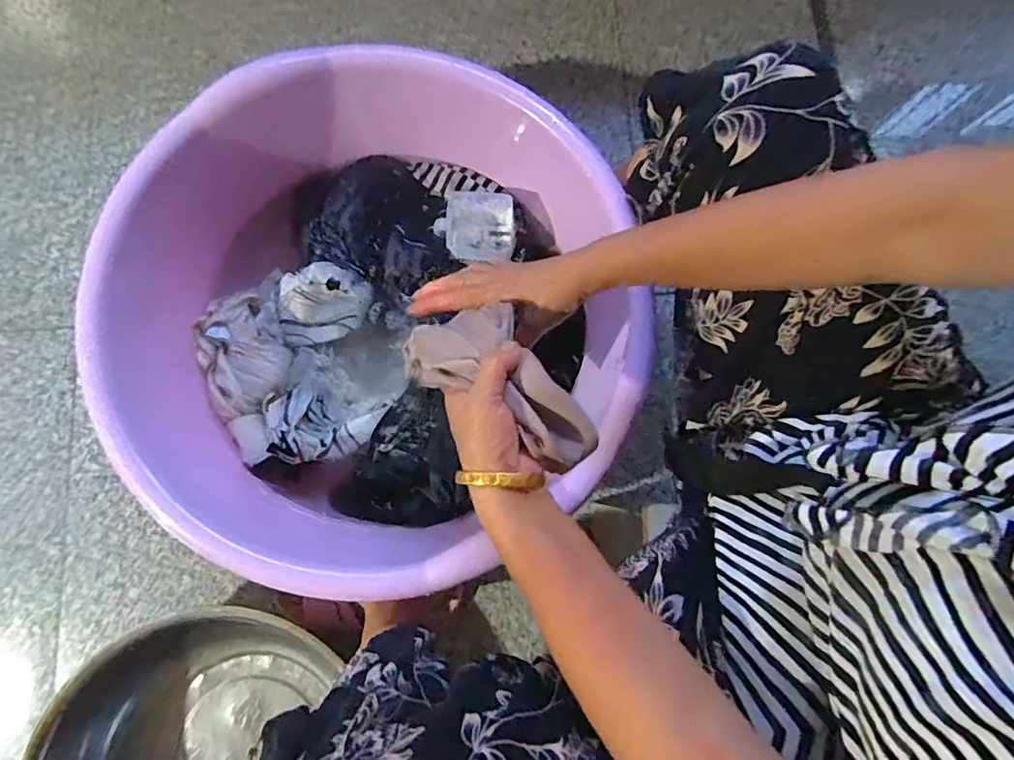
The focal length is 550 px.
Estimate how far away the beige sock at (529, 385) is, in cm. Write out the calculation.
Opposite edges: (456, 314), (564, 472)
Actual span ≈ 13.8 cm
Span in pixels = √((564 - 456)² + (472 - 314)²) = 191 px
Distance from the camera = focal length × actual span / span in pixels = 550 × 13.8 / 191 = 39.7 cm
